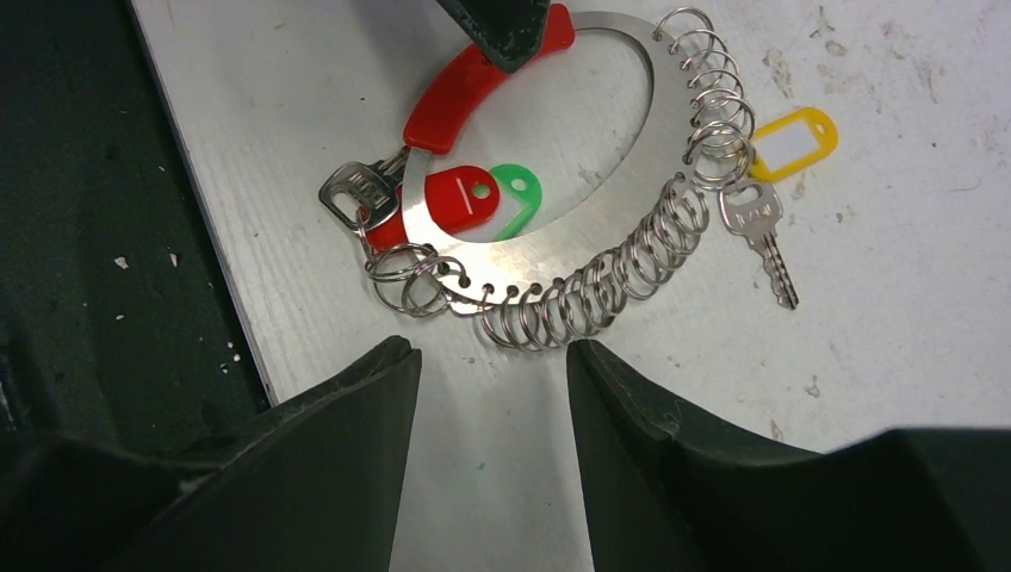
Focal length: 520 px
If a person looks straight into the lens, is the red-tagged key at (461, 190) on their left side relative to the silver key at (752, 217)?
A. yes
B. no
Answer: B
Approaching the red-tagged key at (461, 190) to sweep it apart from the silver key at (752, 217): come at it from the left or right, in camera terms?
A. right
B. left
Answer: A
